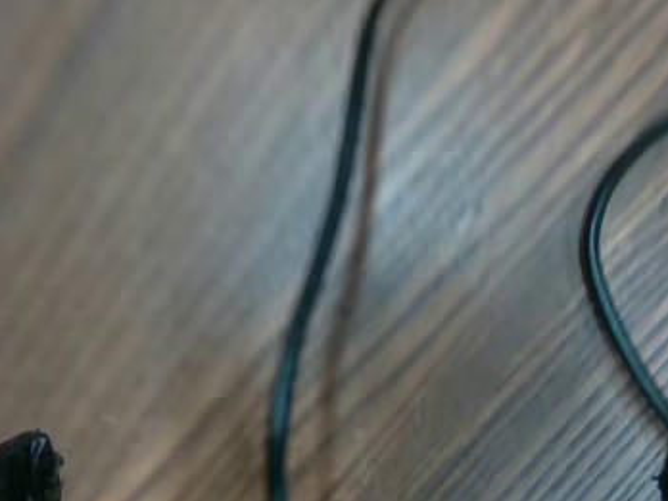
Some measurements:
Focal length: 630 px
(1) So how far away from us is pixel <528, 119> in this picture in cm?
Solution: 17.9 centimeters.
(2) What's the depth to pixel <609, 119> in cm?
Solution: 17.6 centimeters.
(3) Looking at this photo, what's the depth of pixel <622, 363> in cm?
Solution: 17.1 centimeters.
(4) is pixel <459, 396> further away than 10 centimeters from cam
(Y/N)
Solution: Y.
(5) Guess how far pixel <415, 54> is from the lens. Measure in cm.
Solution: 18.6 centimeters.
